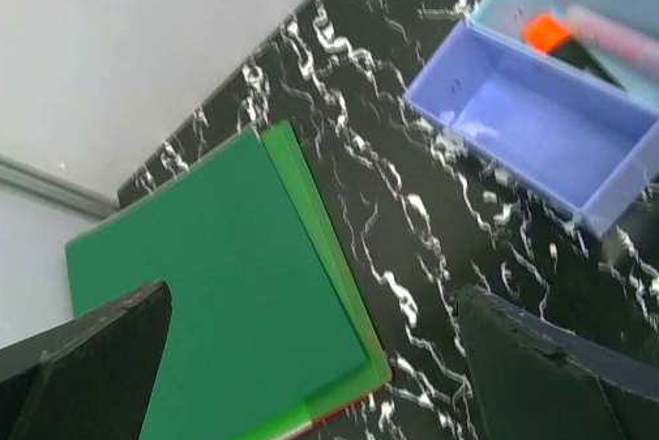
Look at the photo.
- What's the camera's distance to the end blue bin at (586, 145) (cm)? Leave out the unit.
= 38.3
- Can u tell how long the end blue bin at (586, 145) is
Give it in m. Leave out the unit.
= 0.179
